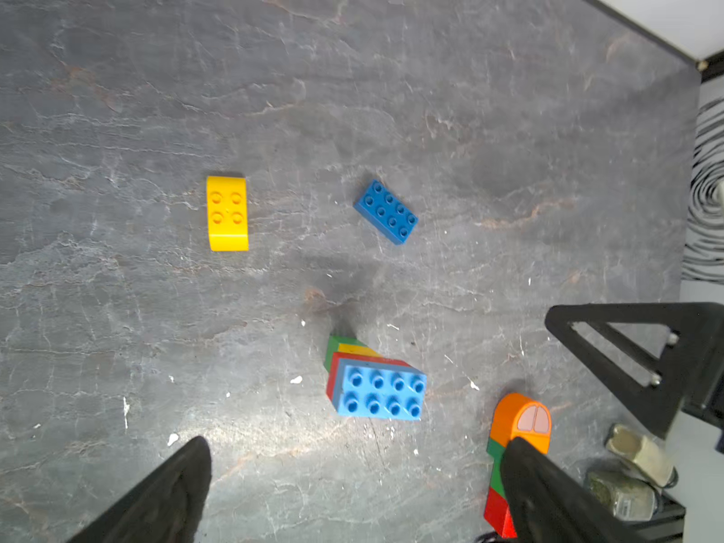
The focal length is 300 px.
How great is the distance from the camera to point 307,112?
12.14 inches

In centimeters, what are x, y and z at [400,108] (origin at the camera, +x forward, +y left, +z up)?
(34.3, -4.3, 17.1)

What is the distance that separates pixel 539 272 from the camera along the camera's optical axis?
1.361 feet

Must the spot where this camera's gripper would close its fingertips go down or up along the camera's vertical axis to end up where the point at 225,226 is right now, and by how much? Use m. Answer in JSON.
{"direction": "up", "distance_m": 0.089}

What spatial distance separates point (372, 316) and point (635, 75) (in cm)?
54.9

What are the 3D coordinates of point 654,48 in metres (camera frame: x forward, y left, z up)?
(0.493, -0.465, 0.332)

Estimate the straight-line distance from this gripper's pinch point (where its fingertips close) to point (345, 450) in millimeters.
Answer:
262

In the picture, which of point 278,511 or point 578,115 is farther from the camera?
point 578,115

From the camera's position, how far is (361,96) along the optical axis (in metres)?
0.327

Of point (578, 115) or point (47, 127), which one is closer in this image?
point (47, 127)

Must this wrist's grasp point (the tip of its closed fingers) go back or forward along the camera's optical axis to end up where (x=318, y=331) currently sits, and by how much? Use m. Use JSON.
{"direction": "forward", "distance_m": 0.218}

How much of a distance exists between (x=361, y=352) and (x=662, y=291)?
1.825ft

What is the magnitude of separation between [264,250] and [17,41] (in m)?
0.234

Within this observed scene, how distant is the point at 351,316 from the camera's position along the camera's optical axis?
32.5 cm

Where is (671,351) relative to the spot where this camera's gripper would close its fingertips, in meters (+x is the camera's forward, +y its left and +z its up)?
(0.059, -0.156, 0.014)

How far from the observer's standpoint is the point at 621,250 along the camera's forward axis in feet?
1.550

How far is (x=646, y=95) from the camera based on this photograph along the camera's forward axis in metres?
0.489

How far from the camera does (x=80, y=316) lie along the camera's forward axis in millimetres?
245

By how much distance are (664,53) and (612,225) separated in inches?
11.45

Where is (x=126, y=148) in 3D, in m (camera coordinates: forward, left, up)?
(0.256, 0.200, 0.098)

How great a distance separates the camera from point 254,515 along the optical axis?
0.954 feet

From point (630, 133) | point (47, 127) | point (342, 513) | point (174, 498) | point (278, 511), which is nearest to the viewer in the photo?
point (174, 498)

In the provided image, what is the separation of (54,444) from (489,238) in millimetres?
468

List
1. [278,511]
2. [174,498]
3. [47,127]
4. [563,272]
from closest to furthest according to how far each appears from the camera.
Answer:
[174,498], [47,127], [278,511], [563,272]

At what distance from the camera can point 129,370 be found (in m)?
0.256

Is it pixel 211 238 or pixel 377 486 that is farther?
pixel 377 486

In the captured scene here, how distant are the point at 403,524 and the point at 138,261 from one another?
38.1 centimetres
